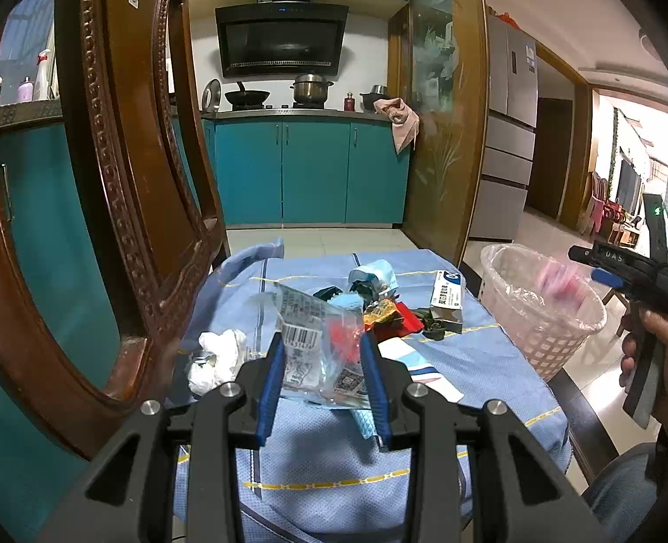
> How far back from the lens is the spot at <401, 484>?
It's roughly 15.7 cm from the lens.
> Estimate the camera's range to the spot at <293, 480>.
Somewhere near 15.9 cm.
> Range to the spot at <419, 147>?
Maybe 154.8 cm.
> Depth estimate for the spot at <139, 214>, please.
It's about 17.4 cm away.
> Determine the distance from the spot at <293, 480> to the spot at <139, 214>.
Around 24.5 cm.
